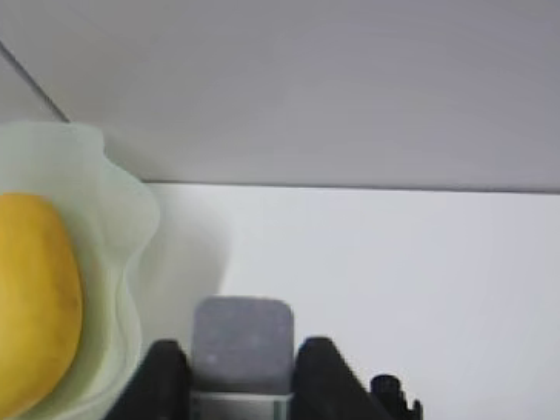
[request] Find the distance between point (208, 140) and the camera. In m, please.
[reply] 0.38
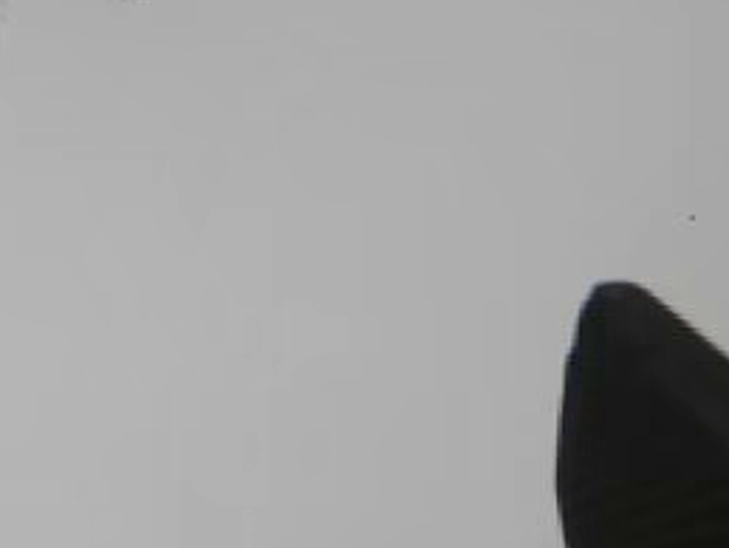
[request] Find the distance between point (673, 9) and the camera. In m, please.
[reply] 0.46
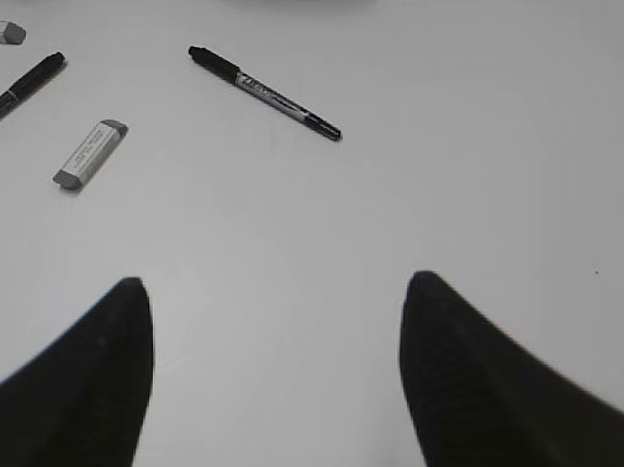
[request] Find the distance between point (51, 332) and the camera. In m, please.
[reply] 0.35
